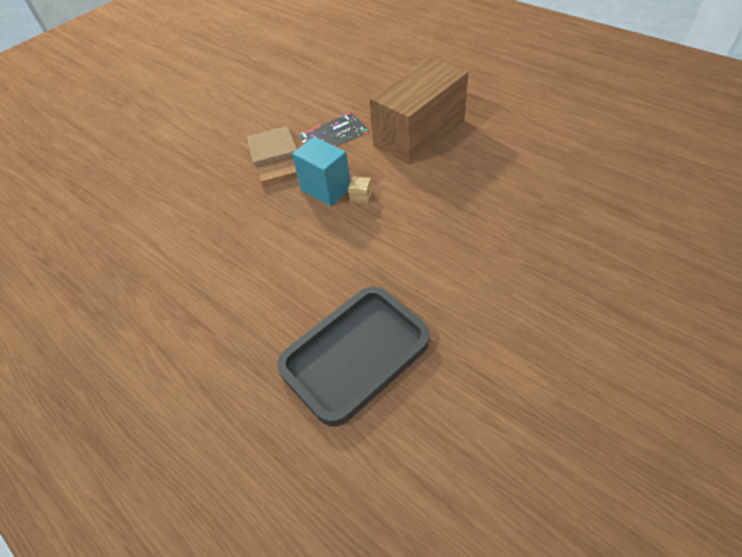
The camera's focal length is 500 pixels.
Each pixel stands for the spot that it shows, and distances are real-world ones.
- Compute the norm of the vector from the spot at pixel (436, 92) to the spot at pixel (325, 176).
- 17.5 cm
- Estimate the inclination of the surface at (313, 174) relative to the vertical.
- 1 degree
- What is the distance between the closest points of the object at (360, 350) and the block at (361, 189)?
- 13.3 cm
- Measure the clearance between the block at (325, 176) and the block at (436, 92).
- 7.7 cm
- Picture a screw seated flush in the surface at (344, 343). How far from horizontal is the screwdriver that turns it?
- 90 degrees
